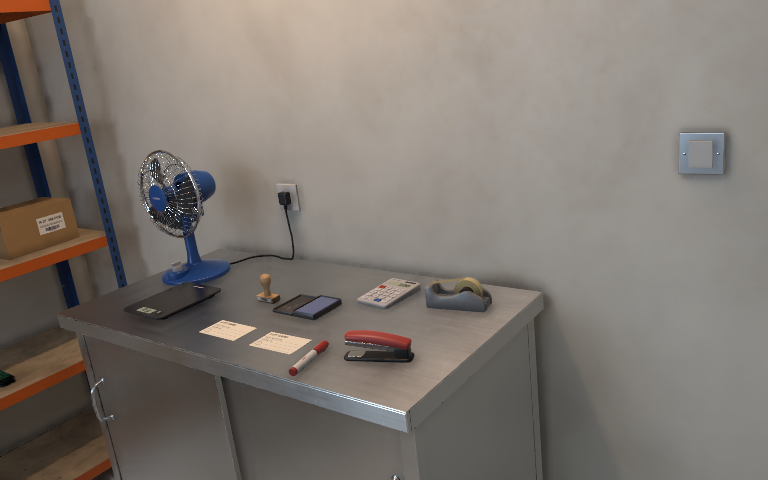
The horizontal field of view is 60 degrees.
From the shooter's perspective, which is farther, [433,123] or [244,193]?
[244,193]

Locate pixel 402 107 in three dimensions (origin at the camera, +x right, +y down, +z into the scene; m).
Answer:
(0.048, -0.343, 1.738)

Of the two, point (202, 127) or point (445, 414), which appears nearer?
point (445, 414)

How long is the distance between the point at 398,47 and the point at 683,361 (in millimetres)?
1004

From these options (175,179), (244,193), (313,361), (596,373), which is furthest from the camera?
(244,193)

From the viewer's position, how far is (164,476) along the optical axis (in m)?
1.885

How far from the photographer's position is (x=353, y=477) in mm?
1425

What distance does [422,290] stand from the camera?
1.744 meters

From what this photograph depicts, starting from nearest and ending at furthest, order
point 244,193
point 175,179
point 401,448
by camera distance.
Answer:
point 401,448 < point 175,179 < point 244,193

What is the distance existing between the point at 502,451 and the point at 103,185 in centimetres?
176.6

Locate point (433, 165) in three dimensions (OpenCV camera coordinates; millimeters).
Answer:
(128, -192, 1735)

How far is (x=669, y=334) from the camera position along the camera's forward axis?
150.0 centimetres

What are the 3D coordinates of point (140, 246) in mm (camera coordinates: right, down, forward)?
(-967, 26, 2668)

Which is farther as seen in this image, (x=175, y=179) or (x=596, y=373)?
(x=175, y=179)

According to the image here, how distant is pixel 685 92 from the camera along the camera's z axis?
4.372 feet

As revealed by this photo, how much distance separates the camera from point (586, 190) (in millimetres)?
1513

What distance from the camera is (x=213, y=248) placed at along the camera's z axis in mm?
2391

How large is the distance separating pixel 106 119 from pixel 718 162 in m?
2.121

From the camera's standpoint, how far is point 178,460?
1.809 meters

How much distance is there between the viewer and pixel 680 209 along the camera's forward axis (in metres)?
1.405

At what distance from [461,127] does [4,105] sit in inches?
77.32

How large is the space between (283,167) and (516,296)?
2.763ft

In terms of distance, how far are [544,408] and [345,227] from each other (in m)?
0.751
